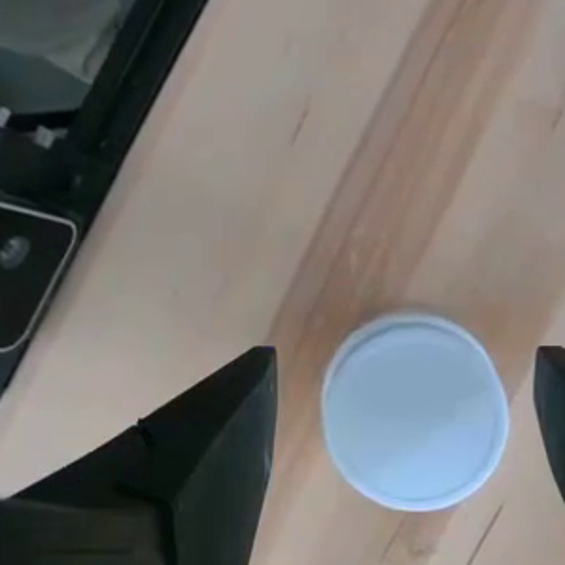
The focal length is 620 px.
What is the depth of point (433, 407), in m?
0.117
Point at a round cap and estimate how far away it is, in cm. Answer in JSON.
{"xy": [412, 388], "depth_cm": 11.7}
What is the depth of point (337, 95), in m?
0.190
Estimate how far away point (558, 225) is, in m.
0.186
